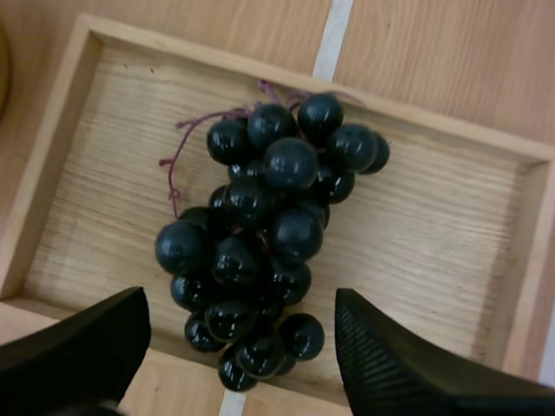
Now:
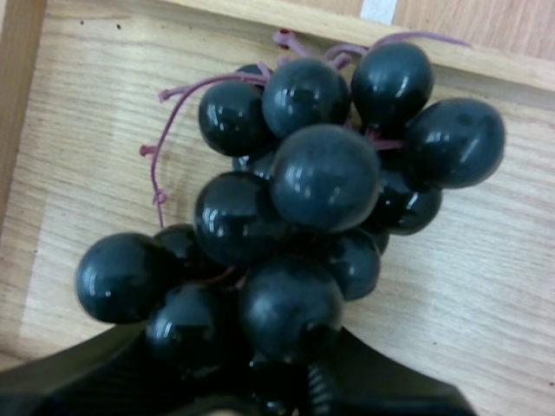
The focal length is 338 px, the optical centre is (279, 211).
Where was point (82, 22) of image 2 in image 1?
[126, 66]
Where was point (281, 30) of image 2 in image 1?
[261, 81]
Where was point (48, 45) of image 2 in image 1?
[100, 79]
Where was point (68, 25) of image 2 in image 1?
[116, 67]
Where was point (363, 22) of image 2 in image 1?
[311, 78]
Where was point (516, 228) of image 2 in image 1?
[409, 209]
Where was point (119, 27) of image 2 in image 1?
[152, 70]
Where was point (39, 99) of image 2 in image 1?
[89, 115]
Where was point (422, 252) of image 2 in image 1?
[352, 224]
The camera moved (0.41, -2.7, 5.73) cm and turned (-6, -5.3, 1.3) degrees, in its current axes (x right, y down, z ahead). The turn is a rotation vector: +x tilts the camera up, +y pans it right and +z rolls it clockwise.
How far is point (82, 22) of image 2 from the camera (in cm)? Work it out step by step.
Match in image 1: (126, 66)
Lens distortion: small
With the camera's turn undone = (126, 66) rotated by (6, 5.3, -1.3) degrees = (152, 32)
Parallax in x = 152 - 82 = 70 px
Pixels from centre = 152 - 279 = -127 px
Depth = (focal length × move right - pixels from centre × move ahead) / parallax = (338 × 0.41 - (-127) × 5.73) / 70 = (138.58 - (-727.71)) / 70 = 866.29 / 70 = 12.4 cm
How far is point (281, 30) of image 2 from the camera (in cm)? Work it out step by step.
Match in image 1: (261, 81)
Lens distortion: small
With the camera's turn undone = (261, 81) rotated by (6, 5.3, -1.3) degrees = (289, 39)
Parallax in y = 39 - 30 = 9 px, too small to triangulate
Depth by eye ≈ 10.7 cm
